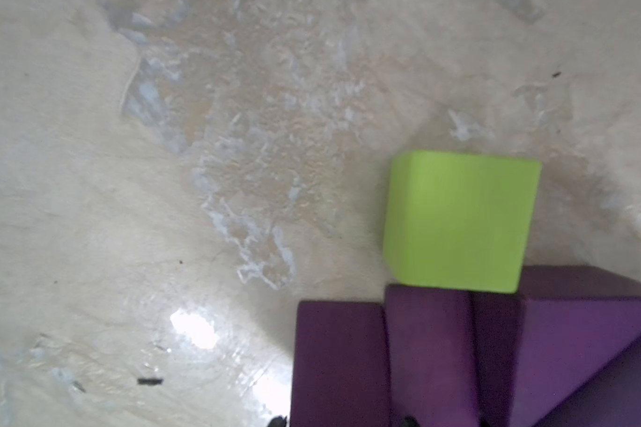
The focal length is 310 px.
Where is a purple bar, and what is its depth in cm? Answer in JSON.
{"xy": [340, 369], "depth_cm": 9.4}
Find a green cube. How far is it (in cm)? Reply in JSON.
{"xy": [459, 221], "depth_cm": 7.3}
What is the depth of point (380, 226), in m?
0.103
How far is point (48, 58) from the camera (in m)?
0.091
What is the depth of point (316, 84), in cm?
9.4
